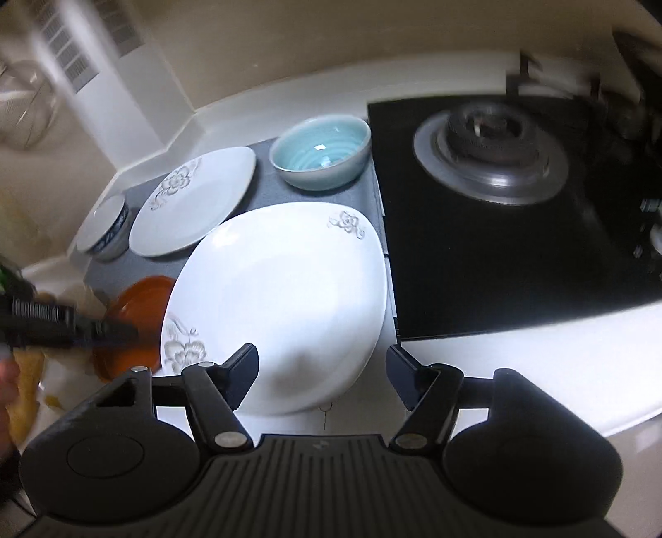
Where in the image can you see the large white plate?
[281, 290]

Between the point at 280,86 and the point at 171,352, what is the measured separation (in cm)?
50.2

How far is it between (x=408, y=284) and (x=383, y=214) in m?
0.085

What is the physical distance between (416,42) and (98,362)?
2.179 ft

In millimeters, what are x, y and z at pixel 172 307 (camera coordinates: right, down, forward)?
(-145, 29, 262)

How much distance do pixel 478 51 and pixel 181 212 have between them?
22.59 inches

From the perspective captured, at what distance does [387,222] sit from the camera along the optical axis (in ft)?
0.944

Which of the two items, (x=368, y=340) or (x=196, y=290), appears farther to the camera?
(x=196, y=290)

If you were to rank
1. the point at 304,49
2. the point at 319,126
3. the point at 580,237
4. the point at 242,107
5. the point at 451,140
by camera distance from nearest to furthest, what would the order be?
1. the point at 580,237
2. the point at 451,140
3. the point at 319,126
4. the point at 304,49
5. the point at 242,107

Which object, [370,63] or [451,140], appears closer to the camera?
[451,140]

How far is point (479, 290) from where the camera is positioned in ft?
0.728

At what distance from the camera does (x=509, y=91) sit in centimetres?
35.9

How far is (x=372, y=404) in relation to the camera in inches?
7.80

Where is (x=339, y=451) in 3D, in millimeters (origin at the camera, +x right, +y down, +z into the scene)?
(2, 34, 53)

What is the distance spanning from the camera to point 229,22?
38.6cm

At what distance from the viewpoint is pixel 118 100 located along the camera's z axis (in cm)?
37.7

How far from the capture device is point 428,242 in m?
0.261

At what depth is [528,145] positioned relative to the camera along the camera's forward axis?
0.816 ft
